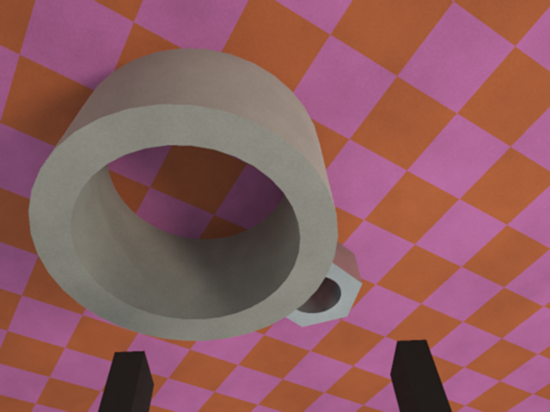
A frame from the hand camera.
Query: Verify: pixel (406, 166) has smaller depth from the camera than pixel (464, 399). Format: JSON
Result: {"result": true}
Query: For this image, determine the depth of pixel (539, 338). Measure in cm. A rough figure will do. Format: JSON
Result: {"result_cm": 28}
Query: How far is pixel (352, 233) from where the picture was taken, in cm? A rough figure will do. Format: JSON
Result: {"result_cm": 22}
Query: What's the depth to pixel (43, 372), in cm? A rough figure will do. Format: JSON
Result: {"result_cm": 28}
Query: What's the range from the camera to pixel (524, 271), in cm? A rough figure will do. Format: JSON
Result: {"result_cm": 24}
